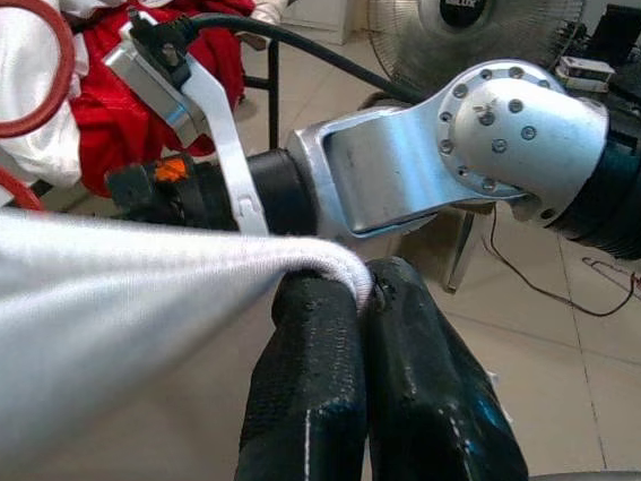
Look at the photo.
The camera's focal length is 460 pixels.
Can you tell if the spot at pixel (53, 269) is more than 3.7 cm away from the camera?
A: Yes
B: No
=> A: Yes
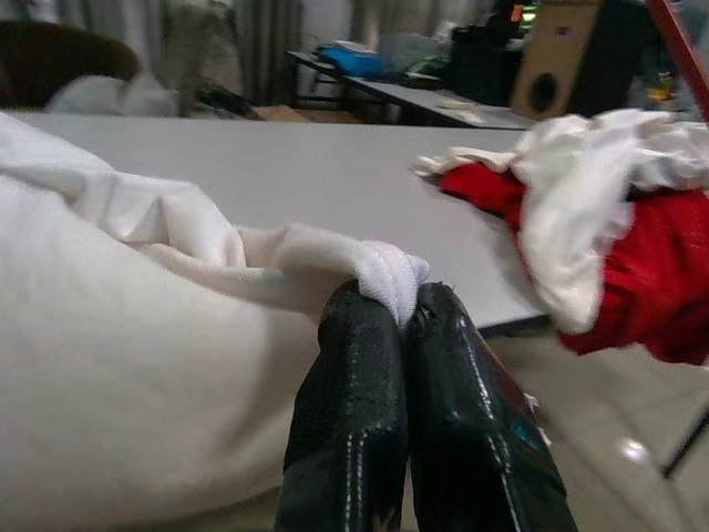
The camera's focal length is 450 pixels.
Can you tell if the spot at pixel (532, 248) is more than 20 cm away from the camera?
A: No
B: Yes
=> B: Yes
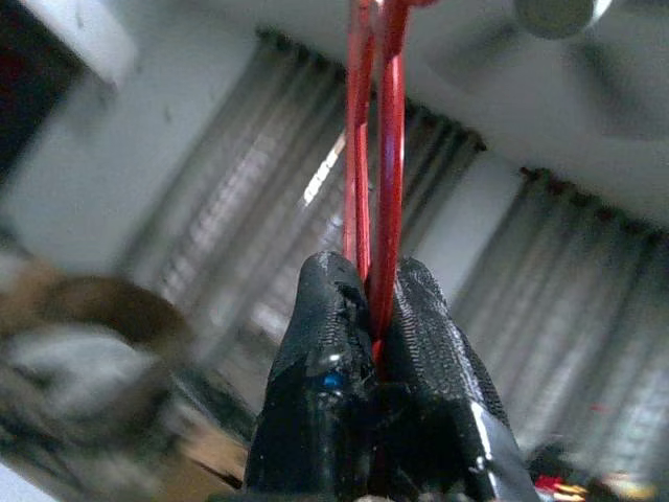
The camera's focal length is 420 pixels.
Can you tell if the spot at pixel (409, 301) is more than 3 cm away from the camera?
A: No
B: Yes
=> B: Yes
